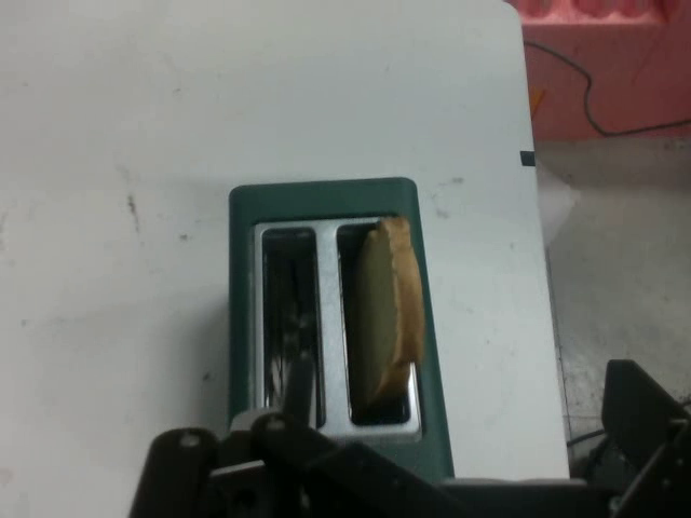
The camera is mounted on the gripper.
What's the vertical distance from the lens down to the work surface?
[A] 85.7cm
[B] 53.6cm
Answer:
B
